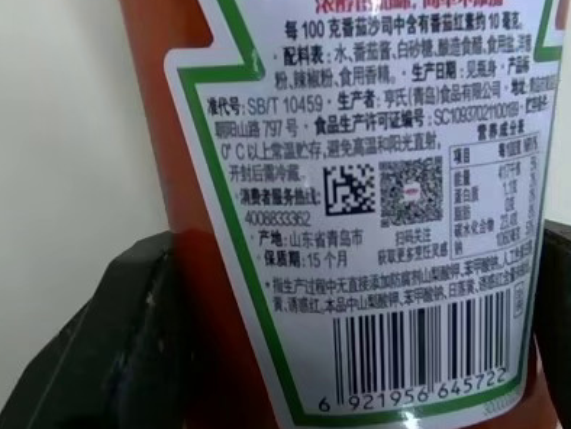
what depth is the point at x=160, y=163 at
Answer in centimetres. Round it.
~7 centimetres

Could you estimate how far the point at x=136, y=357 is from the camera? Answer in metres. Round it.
~0.06 metres

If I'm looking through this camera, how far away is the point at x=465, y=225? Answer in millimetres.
~67 millimetres

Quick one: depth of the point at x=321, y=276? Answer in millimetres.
~66 millimetres

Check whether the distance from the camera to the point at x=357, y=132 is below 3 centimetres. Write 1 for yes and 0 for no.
0

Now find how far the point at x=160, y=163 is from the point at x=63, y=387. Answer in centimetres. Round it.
~3 centimetres

